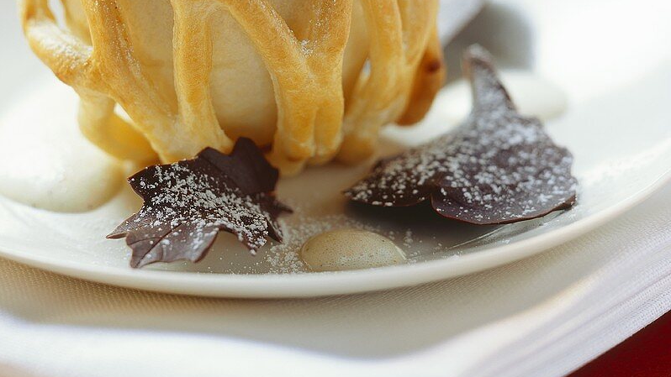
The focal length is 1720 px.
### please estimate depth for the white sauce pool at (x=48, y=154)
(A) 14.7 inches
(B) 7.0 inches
(A) 14.7 inches

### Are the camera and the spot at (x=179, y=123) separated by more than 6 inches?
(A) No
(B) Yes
(B) Yes

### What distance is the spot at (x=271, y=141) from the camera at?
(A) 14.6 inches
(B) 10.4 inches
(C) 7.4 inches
(A) 14.6 inches

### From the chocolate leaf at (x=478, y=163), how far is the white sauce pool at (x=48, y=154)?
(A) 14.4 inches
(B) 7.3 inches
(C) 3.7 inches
(C) 3.7 inches

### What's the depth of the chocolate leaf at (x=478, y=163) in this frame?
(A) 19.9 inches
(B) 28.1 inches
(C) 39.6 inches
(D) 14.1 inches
(D) 14.1 inches

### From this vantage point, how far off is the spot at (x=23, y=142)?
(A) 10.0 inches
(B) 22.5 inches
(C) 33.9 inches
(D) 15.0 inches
(D) 15.0 inches

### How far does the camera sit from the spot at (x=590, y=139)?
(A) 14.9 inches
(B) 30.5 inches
(A) 14.9 inches

